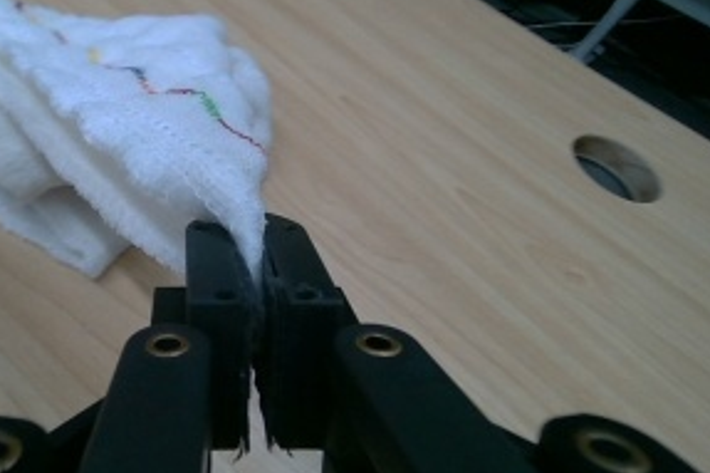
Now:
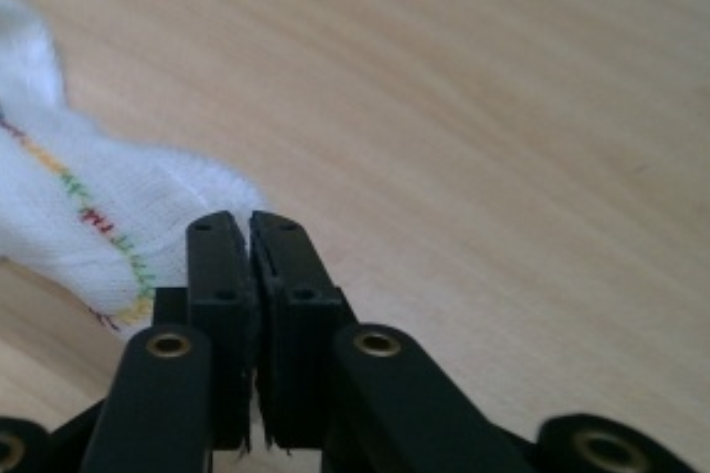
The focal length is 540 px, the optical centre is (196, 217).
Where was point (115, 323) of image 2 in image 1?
out of view
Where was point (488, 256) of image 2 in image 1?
out of view
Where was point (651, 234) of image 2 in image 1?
out of view
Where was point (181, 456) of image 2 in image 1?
on the gripper
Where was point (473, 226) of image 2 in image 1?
out of view
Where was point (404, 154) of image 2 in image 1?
out of view
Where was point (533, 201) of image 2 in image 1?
out of view
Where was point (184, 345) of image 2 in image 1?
on the gripper
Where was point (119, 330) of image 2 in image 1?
out of view
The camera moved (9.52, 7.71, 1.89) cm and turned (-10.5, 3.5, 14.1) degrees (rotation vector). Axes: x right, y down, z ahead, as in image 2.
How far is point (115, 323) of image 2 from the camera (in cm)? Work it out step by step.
Match in image 1: out of view, so can't triangulate
Estimated depth ~ 11.7 cm
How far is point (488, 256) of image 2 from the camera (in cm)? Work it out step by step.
Match in image 1: out of view, so can't triangulate
Estimated depth ~ 15.2 cm
